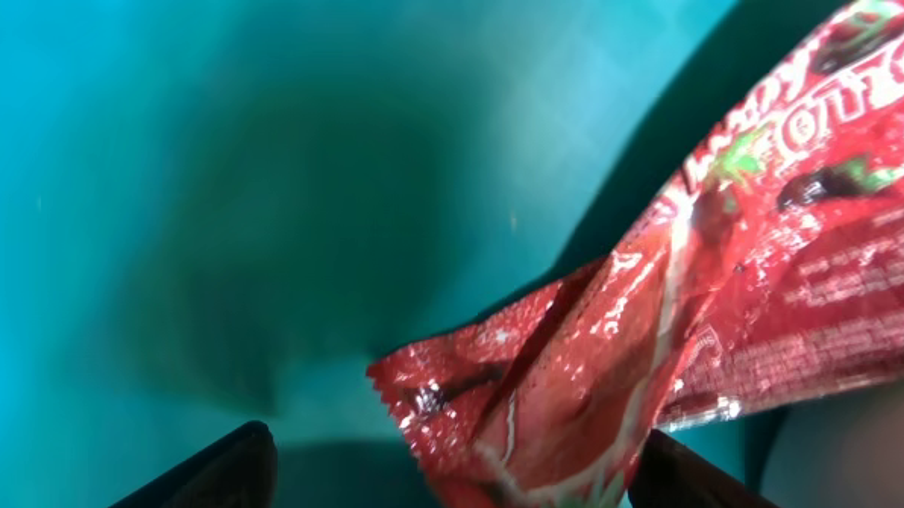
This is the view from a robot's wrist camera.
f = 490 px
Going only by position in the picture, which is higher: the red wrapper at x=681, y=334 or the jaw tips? The red wrapper at x=681, y=334 is higher in the picture.
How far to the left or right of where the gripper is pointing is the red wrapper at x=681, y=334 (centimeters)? 4.2 cm to the right, more or less.
